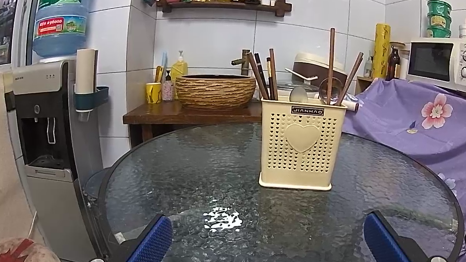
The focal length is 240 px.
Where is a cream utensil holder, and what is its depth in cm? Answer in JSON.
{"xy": [300, 133], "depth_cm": 39.5}
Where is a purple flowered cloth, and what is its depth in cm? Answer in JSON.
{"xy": [406, 107], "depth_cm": 99.6}
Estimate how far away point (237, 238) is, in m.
0.30
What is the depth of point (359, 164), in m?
0.57
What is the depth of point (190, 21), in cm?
121.1
